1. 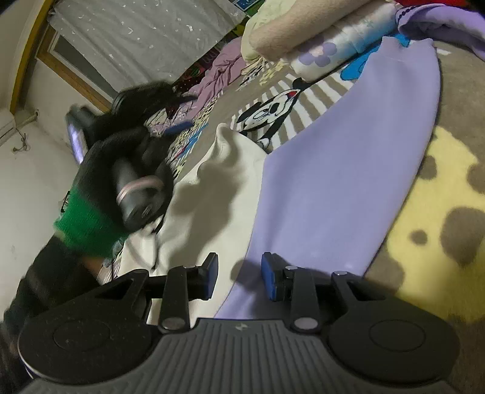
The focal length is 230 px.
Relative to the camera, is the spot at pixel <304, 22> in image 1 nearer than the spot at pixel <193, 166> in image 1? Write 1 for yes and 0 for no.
1
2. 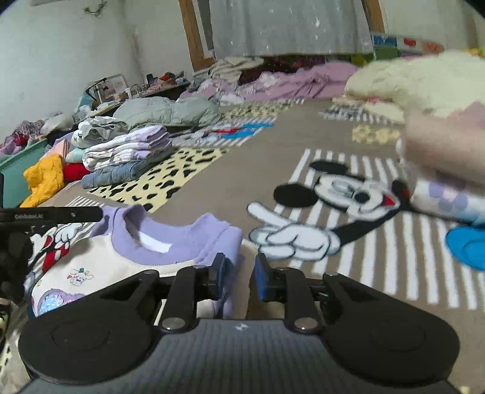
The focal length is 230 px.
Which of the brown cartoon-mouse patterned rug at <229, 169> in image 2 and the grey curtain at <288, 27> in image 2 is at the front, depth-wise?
The brown cartoon-mouse patterned rug, I think.
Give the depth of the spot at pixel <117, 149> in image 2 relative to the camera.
The depth is 51.1 centimeters.
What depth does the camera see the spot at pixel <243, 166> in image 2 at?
41.9 centimeters, roughly.
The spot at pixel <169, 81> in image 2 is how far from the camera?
About 170.3 centimeters.
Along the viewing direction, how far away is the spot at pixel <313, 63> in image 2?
125.6 centimeters from the camera.
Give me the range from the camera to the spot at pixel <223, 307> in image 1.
16.0 centimeters or so.
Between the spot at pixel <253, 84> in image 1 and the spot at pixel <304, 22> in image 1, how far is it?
Best guess: 43.1 centimeters.
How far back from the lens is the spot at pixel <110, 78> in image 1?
143.9 centimeters from the camera.
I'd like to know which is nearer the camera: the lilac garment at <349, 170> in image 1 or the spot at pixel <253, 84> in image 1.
Closer: the lilac garment at <349, 170> in image 1
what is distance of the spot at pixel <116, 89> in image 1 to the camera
I'd say 151.6 centimeters.
